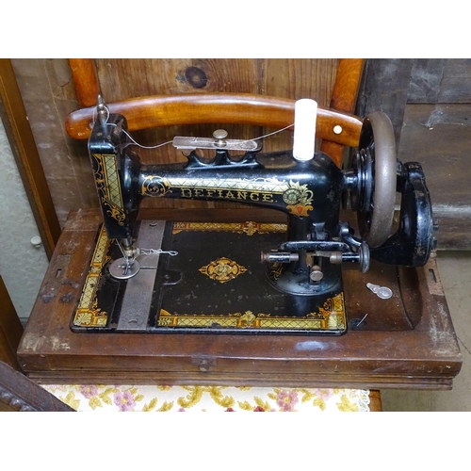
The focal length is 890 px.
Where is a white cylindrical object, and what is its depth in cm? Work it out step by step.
Pixel: (304, 129)
Edges: (302, 159), (306, 98)
Size in the image = √((306 − 302)² + (159 − 98)²) = 61 px
Physical size ≈ 6.3 cm
Depth = focal length × physical size / size in the image = 890 × 6.3 / 61 = 91.9 cm
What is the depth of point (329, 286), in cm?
101.7
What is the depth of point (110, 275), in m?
1.036
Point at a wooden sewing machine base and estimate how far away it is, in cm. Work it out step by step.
Pixel: (243, 360)
Edges: (24, 330), (454, 341)
Size in the image = √((454 − 24)² + (341 − 330)²) = 430 px
Physical size ≈ 47.0 cm
Depth = focal length × physical size / size in the image = 890 × 47.0 / 430 = 97.3 cm
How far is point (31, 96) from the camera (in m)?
1.120
